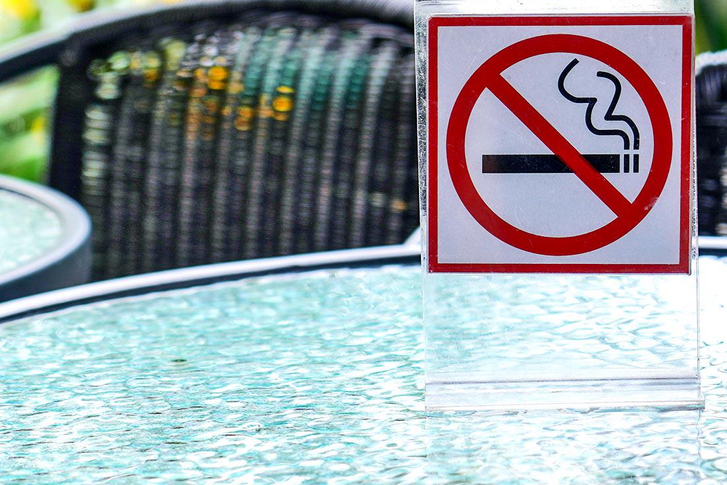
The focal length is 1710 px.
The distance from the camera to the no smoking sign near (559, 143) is 61.6 centimeters.
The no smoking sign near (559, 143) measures 9.5 centimeters across.
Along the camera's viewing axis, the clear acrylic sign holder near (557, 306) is 65.2 centimeters out.
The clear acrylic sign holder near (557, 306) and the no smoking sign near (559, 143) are 7.0 centimeters apart.
